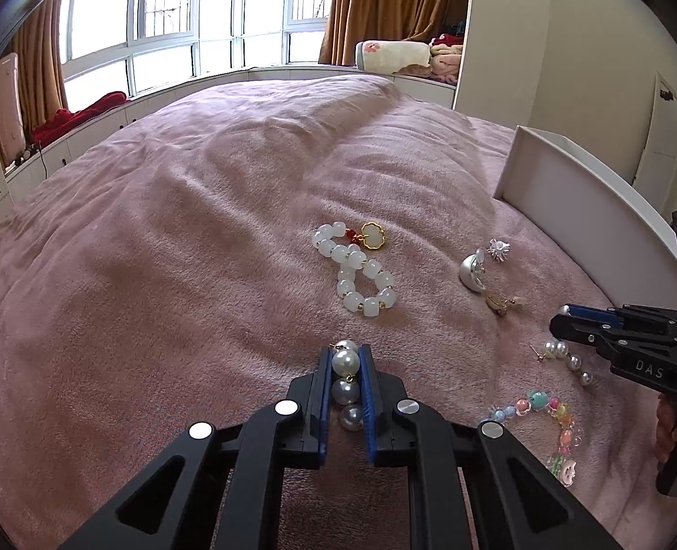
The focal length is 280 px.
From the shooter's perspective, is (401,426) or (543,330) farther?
(543,330)

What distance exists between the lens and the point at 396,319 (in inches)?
5.58

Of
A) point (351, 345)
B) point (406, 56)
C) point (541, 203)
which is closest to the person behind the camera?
point (351, 345)

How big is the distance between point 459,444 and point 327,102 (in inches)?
17.02

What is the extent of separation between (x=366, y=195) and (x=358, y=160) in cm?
7.3

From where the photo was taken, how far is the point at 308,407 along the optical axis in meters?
0.079

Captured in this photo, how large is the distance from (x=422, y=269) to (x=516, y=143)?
0.211m

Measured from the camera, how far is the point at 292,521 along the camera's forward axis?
0.222ft

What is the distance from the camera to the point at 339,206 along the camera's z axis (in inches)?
8.02

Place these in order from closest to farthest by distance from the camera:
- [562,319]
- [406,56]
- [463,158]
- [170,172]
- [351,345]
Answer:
[351,345]
[562,319]
[170,172]
[463,158]
[406,56]

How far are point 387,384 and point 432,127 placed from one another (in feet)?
1.433

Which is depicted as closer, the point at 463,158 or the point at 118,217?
the point at 118,217

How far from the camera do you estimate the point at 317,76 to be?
1482mm

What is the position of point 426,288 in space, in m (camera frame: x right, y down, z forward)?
(0.053, 0.008, 0.160)

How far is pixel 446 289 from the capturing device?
16.2 cm

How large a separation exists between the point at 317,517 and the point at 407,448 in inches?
1.95

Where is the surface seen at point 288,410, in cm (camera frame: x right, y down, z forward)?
(-1.5, 4.0, 7.4)

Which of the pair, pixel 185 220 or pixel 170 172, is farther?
pixel 170 172

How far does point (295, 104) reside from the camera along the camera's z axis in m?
0.344

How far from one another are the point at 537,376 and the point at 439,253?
0.107 metres

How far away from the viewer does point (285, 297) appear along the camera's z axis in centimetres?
14.2

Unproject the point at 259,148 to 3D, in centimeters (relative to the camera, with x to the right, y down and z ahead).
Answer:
(-7.7, -12.3, 24.0)

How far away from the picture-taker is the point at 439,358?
130mm
